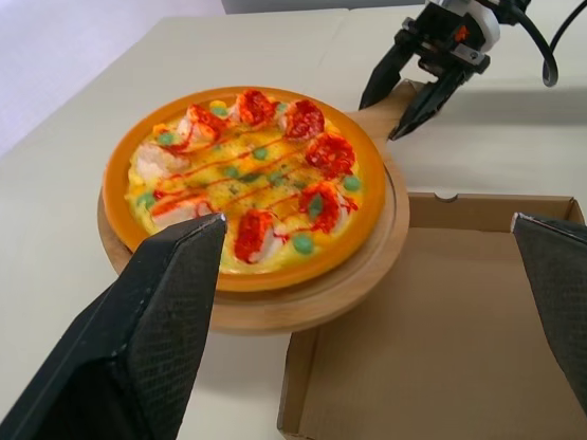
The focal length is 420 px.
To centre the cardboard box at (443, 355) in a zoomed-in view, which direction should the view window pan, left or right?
right
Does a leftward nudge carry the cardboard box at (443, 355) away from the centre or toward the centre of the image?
toward the centre
